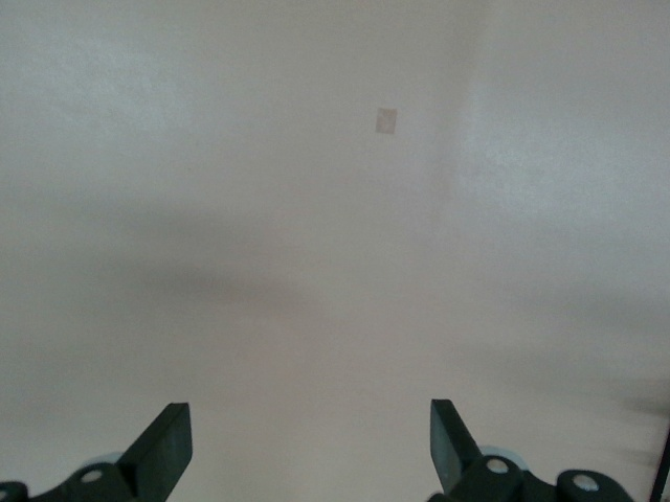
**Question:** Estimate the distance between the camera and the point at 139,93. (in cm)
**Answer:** 49.3

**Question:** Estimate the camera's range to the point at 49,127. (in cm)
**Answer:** 50.3

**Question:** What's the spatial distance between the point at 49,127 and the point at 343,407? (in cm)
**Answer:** 52.7

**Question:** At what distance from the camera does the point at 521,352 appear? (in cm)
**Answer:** 54.1

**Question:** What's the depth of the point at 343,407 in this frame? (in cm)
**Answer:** 56.1

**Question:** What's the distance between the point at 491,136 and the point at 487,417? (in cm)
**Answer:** 37.7

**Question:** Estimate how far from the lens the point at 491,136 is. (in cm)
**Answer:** 49.3

